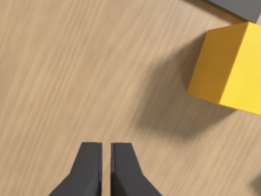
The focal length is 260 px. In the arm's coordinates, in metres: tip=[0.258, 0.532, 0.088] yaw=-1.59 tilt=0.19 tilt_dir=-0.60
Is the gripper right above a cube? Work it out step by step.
Cube: at (252, 69)
Going straight down, the gripper lands at: (91, 105)
Error right in the picture: about 0.114 m
Error up in the picture: about 0.037 m
Picture right, in the arm's axes = (cos(yaw), sin(yaw)) = (cos(-1.59), sin(-1.59)) = (-0.019, -1.000)
Picture up, in the arm's axes = (-sin(yaw), cos(yaw)) = (1.000, -0.019)
Move = error right * picture right + error up * picture up = 0.114 * (-0.019, -1.000) + 0.037 * (1.000, -0.019) = (0.035, -0.115) m
New position = tip + move = (0.258, 0.532) + (0.035, -0.115) = (0.293, 0.417) m
Length of the move = sqrt(0.035^2 + (-0.115)^2) = 0.120 m
Lined up (within 0.02 m)? 0.120 >= 0.02, so no
